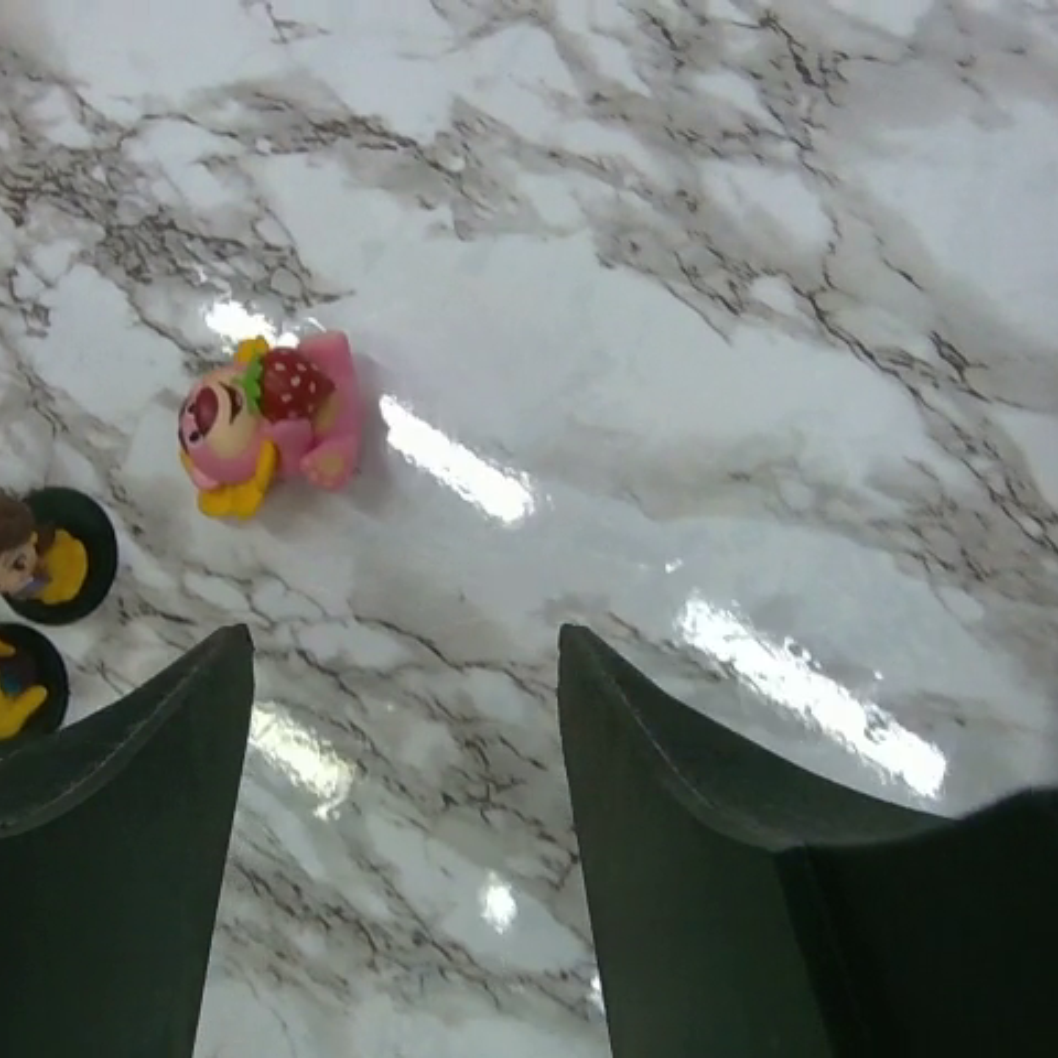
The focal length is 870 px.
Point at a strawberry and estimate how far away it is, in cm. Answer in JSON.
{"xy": [287, 386], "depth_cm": 23.3}
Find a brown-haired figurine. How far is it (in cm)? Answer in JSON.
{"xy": [42, 549], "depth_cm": 27.0}
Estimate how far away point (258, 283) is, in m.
0.286
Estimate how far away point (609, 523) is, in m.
0.262
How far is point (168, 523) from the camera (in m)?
0.287
